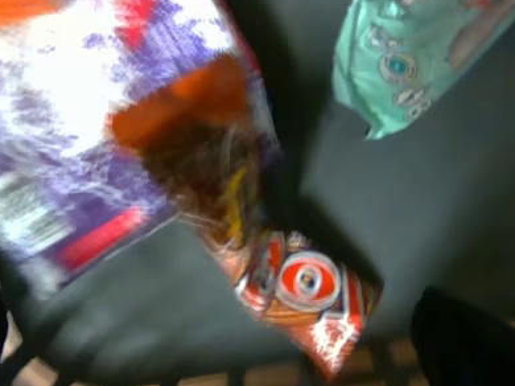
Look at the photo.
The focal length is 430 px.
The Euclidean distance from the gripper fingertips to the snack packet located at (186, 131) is 2.3 inches.
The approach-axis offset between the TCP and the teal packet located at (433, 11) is 4.0 inches.
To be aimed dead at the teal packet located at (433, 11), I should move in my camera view up.
